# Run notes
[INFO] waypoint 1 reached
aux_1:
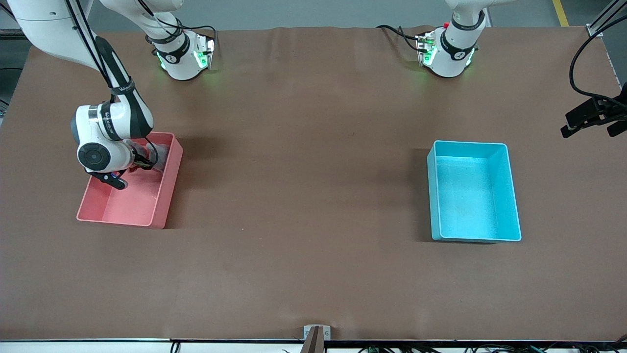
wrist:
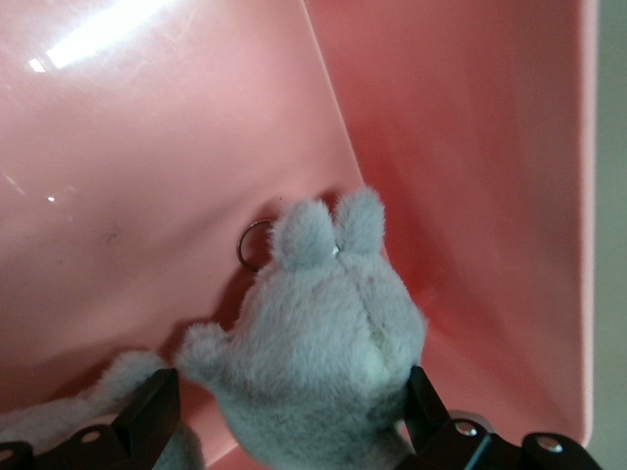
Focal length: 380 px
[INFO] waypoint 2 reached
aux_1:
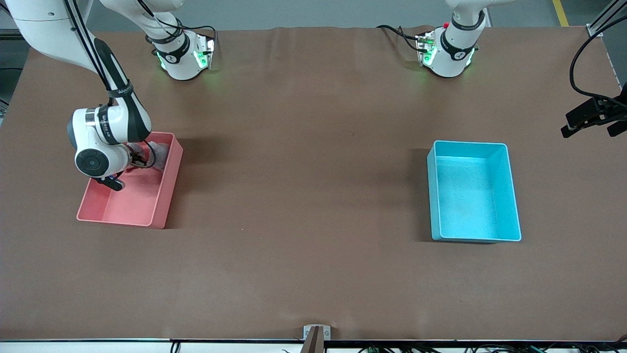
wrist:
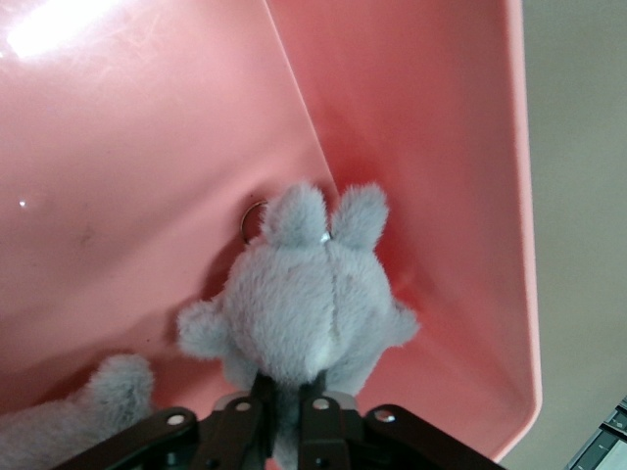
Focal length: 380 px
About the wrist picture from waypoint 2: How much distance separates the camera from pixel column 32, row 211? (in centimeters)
Somewhere near 13.0 cm.
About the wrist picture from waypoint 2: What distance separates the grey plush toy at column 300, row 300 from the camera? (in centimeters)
Around 13.1 cm.
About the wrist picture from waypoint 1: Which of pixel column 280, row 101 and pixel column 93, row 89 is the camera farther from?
Pixel column 280, row 101 is deeper.
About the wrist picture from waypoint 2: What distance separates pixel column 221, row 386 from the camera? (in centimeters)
Pixel column 221, row 386 sits about 19.7 cm away.
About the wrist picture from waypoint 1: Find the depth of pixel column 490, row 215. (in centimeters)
Its depth is about 12.5 cm.
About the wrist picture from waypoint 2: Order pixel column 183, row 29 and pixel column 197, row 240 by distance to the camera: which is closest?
Pixel column 183, row 29 is the nearer one.
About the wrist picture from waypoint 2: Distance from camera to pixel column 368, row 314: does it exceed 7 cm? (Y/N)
Y
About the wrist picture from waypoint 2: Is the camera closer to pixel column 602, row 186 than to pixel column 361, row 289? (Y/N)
N
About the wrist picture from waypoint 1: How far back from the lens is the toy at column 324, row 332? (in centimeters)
I'd estimate 12.5 cm.
